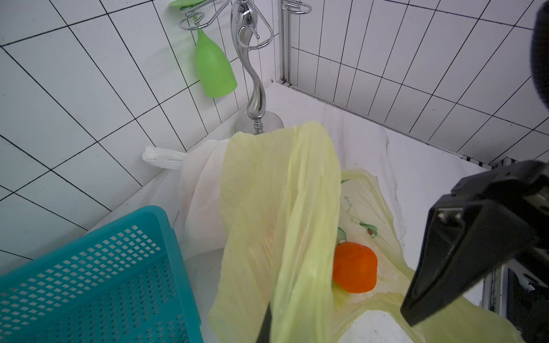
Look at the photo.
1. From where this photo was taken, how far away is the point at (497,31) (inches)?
roughly 14 inches
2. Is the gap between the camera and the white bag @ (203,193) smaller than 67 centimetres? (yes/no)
yes
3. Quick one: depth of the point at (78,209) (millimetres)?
roughly 426 millimetres
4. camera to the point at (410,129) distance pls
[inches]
roughly 23 inches
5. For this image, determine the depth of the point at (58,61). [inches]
roughly 13 inches
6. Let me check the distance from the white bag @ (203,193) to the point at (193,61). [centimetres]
roughly 32 centimetres
